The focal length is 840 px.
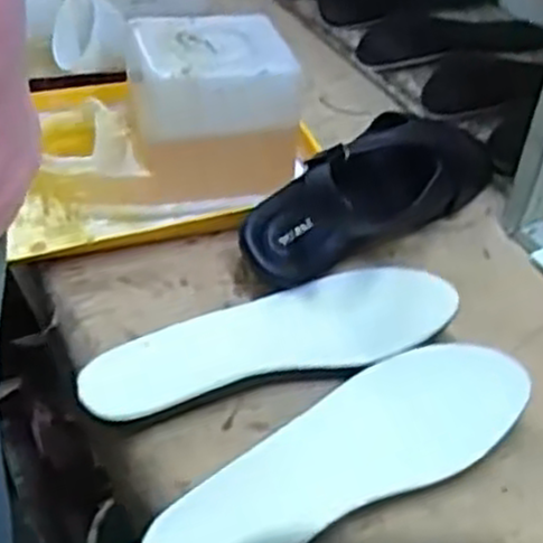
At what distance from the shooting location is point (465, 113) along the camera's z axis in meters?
0.794

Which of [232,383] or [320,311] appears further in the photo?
[320,311]

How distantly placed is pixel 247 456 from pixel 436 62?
53.1 cm

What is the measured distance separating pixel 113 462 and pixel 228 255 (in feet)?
0.587

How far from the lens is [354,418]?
0.494 m

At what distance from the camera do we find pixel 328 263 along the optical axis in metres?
0.593

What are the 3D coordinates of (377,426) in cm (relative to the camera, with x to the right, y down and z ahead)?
(6.2, 9.0, 48.8)

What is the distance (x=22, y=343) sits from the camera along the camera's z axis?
1179mm

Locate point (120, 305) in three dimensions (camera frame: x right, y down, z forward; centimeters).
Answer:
(-10.3, 2.3, 58.4)

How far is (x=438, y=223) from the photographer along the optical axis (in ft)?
2.206

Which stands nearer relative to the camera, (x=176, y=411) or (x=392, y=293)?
(x=176, y=411)

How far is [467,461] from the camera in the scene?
0.470 m

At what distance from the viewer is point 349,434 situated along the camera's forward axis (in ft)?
1.591

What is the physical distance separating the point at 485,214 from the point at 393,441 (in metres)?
0.274

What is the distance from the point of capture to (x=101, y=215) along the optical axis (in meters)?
0.644

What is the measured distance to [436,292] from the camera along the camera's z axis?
0.559m

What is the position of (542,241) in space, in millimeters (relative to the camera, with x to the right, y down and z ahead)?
(214, -24, 649)

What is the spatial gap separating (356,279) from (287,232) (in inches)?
2.32

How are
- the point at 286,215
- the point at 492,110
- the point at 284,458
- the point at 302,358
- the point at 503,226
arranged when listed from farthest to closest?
the point at 492,110, the point at 503,226, the point at 286,215, the point at 302,358, the point at 284,458

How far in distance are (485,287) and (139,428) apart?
270mm

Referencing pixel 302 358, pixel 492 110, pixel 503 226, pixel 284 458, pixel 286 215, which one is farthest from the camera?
pixel 492 110

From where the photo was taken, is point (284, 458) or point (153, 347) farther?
point (153, 347)

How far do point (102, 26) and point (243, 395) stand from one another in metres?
0.372
